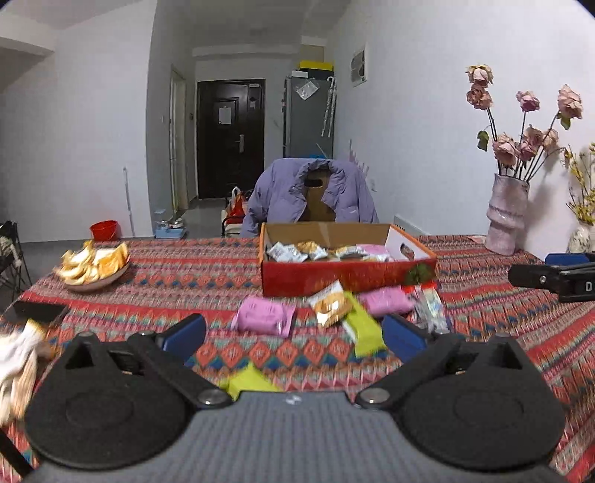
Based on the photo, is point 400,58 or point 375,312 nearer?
point 375,312

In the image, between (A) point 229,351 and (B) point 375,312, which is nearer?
(A) point 229,351

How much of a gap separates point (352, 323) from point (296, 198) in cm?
99.4

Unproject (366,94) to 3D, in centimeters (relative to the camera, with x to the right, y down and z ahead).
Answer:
(58.6, -125.3, 196.8)

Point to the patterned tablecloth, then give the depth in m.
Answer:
(501, 327), 0.365 m

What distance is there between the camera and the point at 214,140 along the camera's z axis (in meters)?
4.42

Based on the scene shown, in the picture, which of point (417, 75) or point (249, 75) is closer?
point (417, 75)

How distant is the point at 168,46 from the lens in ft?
7.86

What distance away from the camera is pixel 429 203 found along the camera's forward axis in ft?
4.31

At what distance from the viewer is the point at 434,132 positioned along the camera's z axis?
3.896ft

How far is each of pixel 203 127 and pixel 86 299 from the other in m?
4.60

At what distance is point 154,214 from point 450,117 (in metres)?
2.79

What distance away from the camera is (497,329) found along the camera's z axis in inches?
14.21

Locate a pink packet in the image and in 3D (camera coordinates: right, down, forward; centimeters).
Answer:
(265, 316), at (-4.2, 9.7, 38.2)

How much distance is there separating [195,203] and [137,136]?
7.170 ft

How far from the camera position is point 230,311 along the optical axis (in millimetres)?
428

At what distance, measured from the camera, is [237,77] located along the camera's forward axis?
4.01m

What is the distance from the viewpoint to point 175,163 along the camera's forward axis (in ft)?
11.22

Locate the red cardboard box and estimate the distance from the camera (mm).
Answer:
(345,277), 465 mm

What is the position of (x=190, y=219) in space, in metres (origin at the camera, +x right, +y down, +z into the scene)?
(-1.418, -0.381, 3.562)
